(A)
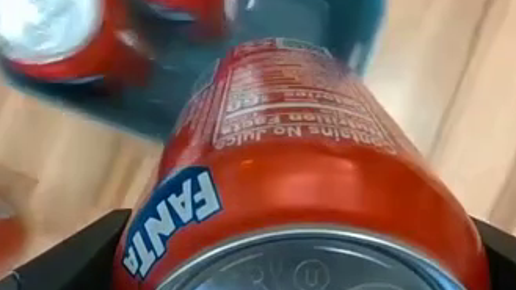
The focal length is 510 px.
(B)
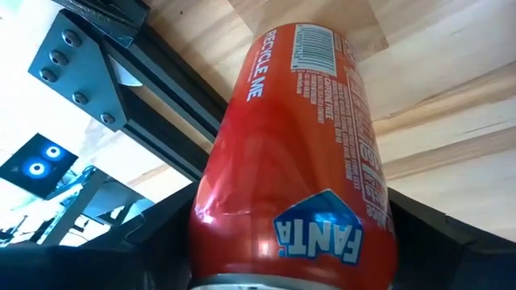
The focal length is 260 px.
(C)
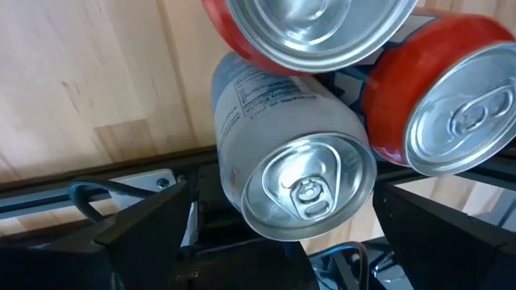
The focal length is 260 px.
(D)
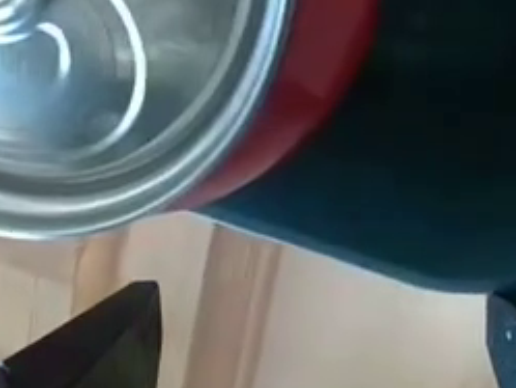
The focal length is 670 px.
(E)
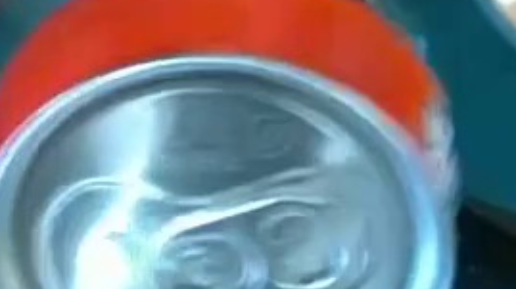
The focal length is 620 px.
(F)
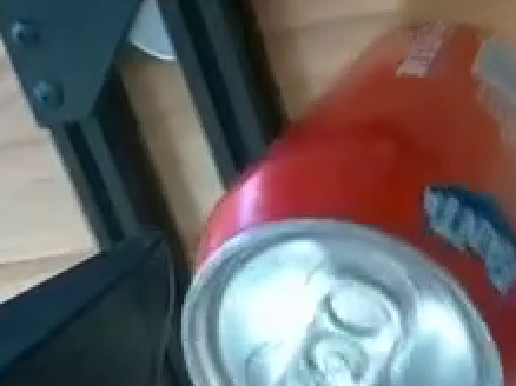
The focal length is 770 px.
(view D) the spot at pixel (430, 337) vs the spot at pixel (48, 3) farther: the spot at pixel (430, 337)
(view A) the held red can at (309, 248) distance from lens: 6.7 cm
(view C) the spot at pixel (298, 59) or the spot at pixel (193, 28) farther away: the spot at pixel (193, 28)
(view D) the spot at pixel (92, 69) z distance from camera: 7.9 cm
